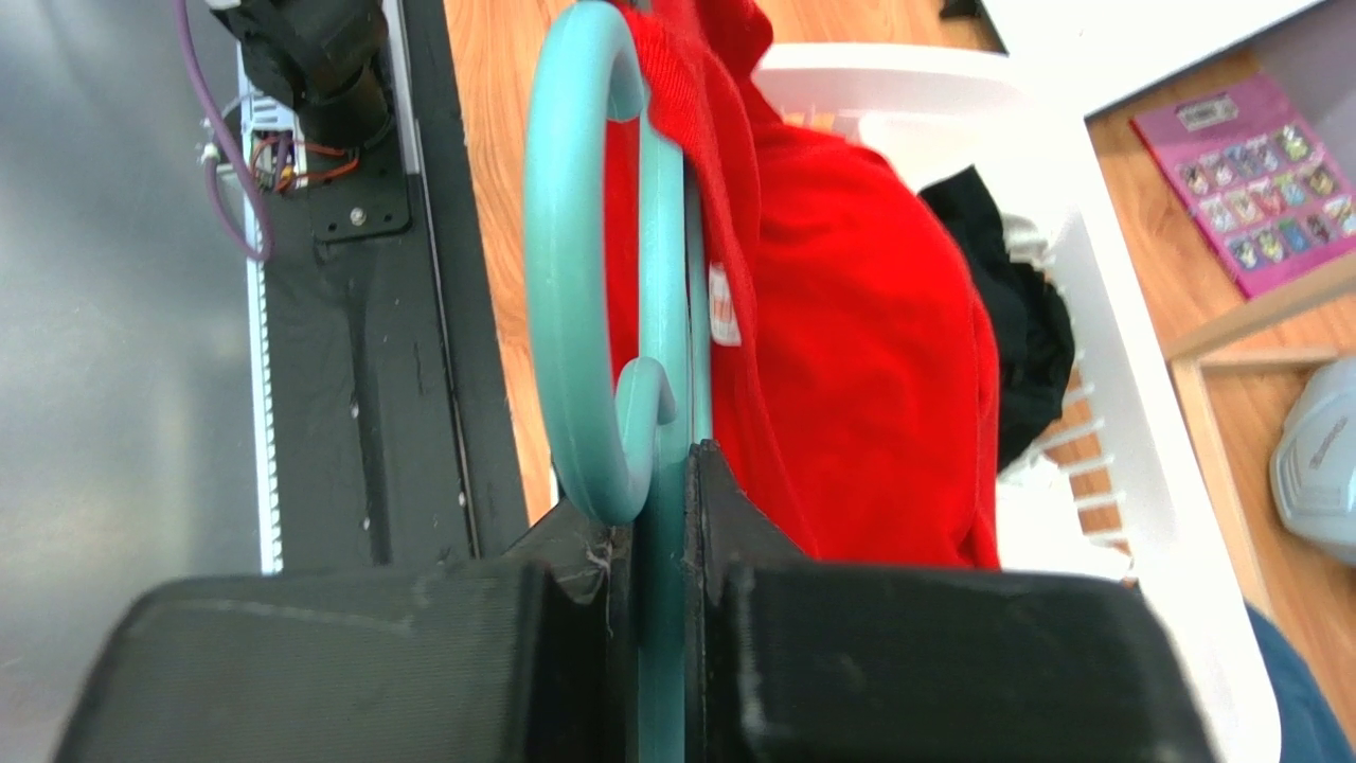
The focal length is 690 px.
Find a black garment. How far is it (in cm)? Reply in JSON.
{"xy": [1029, 314], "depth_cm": 39.0}
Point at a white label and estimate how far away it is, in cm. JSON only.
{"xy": [723, 319], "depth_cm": 16.9}
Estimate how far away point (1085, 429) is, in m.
0.384
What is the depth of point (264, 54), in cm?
40.8
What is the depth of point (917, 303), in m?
0.276
